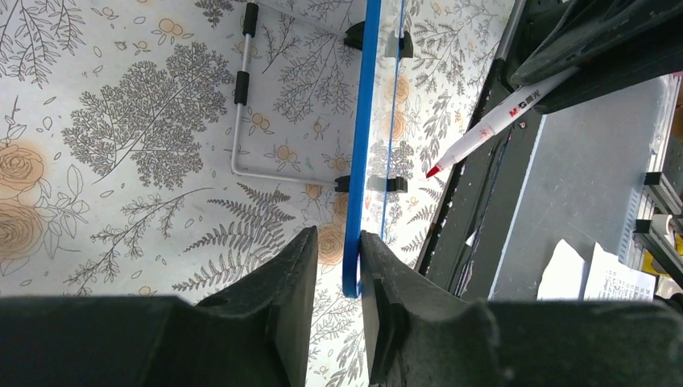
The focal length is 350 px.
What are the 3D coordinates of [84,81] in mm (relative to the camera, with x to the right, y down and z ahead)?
(-179, -81, 238)

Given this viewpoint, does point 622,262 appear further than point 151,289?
Yes

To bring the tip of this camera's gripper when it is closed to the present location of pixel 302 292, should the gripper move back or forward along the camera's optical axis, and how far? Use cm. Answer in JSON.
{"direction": "back", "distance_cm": 4.7}

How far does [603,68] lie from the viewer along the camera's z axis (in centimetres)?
13.6

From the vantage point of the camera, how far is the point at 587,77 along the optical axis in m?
0.14

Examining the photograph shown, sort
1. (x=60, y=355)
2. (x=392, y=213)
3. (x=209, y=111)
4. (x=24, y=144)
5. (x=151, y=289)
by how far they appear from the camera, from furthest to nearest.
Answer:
(x=392, y=213)
(x=209, y=111)
(x=151, y=289)
(x=24, y=144)
(x=60, y=355)

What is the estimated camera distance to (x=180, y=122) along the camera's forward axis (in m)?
0.27

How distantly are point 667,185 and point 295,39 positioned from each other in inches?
33.42

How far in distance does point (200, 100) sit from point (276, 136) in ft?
0.23

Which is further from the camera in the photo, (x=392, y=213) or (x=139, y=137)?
(x=392, y=213)

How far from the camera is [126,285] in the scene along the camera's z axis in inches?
9.88

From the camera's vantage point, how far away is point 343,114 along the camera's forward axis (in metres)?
0.34

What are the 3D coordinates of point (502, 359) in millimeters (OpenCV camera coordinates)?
(14, 14, 30)

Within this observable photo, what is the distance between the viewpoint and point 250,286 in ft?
0.28

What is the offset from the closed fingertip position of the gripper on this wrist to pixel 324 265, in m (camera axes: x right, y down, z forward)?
(-0.016, 0.047, 0.186)

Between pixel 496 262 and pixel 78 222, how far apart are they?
18.09 inches

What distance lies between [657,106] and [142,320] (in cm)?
104.3

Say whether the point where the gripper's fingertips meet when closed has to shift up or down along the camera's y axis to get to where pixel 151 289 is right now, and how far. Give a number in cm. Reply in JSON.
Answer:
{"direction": "down", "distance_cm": 5.1}

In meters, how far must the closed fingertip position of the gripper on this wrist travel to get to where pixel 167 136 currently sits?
0.19

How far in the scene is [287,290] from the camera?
0.08 meters

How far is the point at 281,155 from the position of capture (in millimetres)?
312

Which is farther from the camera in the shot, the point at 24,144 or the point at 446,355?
the point at 24,144

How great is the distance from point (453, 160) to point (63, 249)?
10.11 inches

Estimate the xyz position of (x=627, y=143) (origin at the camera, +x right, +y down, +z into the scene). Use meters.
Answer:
(0.569, -0.106, 0.684)

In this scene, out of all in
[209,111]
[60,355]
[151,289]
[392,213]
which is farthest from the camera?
[392,213]

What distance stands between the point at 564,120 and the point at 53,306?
0.67 metres

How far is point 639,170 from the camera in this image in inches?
28.14
